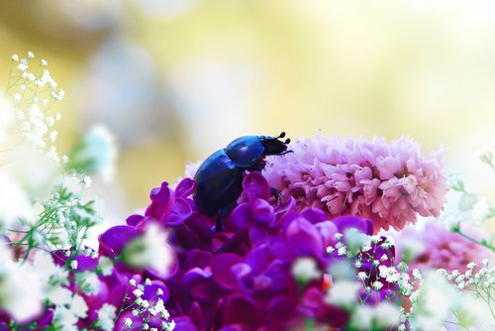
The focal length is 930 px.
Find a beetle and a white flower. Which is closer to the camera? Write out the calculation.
Beetle: pixel (232, 172), depth ≈ 16.5 cm
White flower: pixel (96, 153), depth ≈ 12.3 cm
Comparison: 12.3 < 16.5
Closer to the camera: white flower
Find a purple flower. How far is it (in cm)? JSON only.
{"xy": [362, 179], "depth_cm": 16.6}
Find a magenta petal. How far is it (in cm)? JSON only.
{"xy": [116, 239], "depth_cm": 15.9}
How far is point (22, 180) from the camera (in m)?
0.124
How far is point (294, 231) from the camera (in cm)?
14.0
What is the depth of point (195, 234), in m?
0.164
